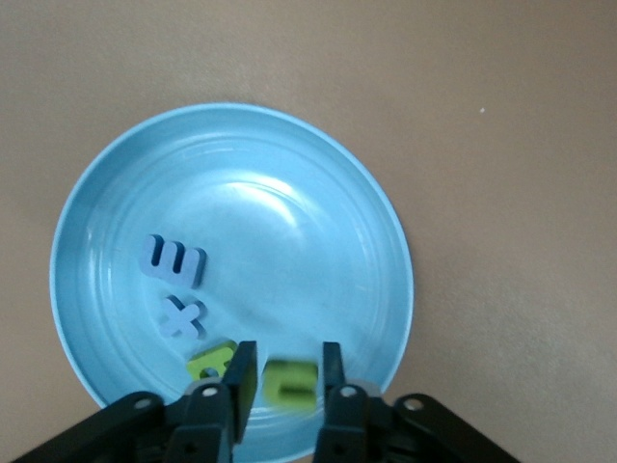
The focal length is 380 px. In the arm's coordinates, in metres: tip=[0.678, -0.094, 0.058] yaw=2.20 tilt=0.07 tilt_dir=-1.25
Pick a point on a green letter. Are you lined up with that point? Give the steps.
Green letter: at (291, 383)
Where the gripper would land: (288, 377)
Offset right in the image: about 0.003 m
Offset up in the image: about 0.000 m
Image right, in the arm's axes = (cos(yaw), sin(yaw)) = (cos(2.20), sin(2.20)) = (-0.589, 0.808)
Image up, in the arm's axes = (-sin(yaw), cos(yaw)) = (-0.808, -0.589)
Move = offset right * image right + offset up * image up = 0.003 * (-0.589, 0.808) + 0.000 * (-0.808, -0.589) = (-0.002, 0.002) m
Target = tip + move = (0.678, -0.094) + (-0.002, 0.002) = (0.676, -0.092) m
Length of the move = sqrt((-0.002)^2 + 0.002^2) = 0.003 m
Lined up (within 0.02 m)? 0.003 < 0.02, so yes
